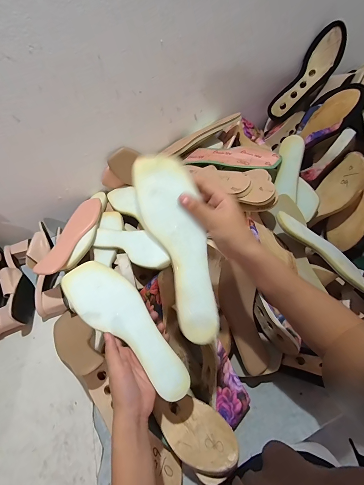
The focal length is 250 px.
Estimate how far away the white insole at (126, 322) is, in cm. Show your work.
Endpoints: (68, 272), (188, 393)
True span: about 25.5 cm
Apparent span = sqrt((188 - 68)^2 + (393 - 272)^2) = 170 px
Distance = focal length * true span / apparent span = 250 * 25.5 / 170 = 37.5 cm
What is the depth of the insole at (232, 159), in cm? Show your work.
Endpoints: (185, 157), (281, 157)
True span: about 21.8 cm
Apparent span = 281 - 185 = 96 px
Distance = focal length * true span / apparent span = 250 * 21.8 / 96 = 56.8 cm
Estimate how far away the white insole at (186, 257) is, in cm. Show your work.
Endpoints: (158, 154), (199, 344)
True span: about 25.2 cm
Apparent span = sqrt((199 - 158)^2 + (344 - 154)^2) = 194 px
Distance = focal length * true span / apparent span = 250 * 25.2 / 194 = 32.5 cm
